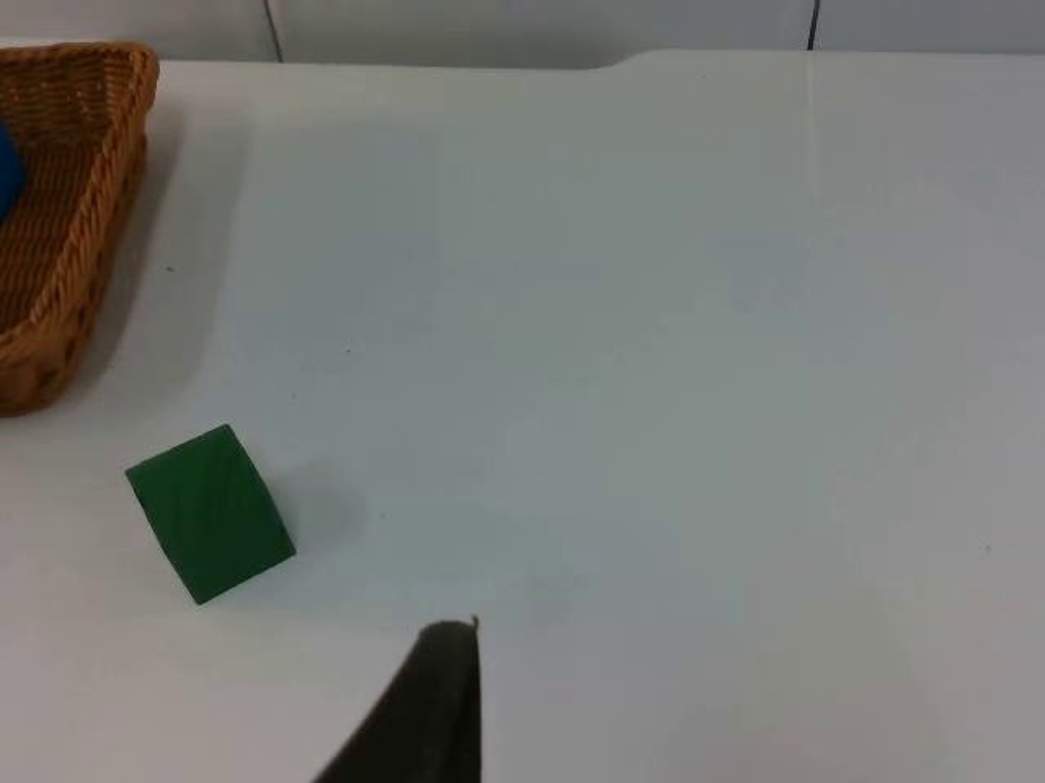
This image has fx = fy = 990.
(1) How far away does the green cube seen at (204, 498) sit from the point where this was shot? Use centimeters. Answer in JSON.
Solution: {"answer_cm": 42.9}
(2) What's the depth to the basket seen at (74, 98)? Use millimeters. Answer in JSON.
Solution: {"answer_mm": 665}
